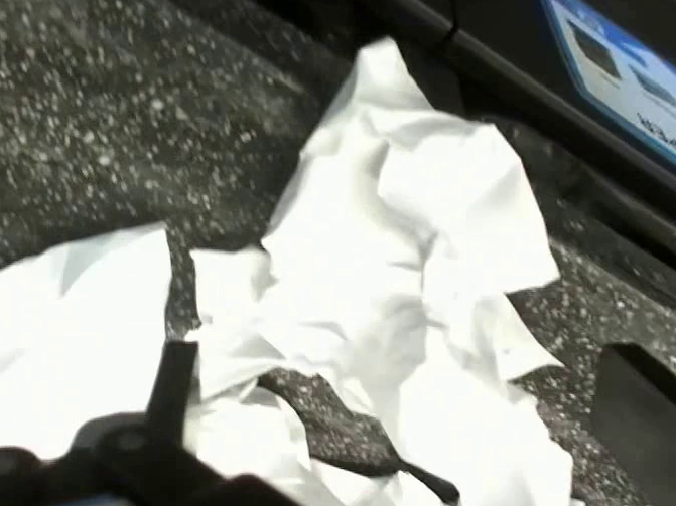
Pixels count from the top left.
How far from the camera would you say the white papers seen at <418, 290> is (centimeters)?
roughly 23.6 centimeters

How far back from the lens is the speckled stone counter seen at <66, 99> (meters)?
roughly 0.238 meters

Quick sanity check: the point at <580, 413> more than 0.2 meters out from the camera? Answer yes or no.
yes

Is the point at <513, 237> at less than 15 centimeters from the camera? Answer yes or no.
no

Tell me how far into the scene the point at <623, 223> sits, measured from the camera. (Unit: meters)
roughly 0.499 meters

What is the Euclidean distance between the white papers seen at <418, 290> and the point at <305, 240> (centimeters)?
roughly 3.9 centimeters

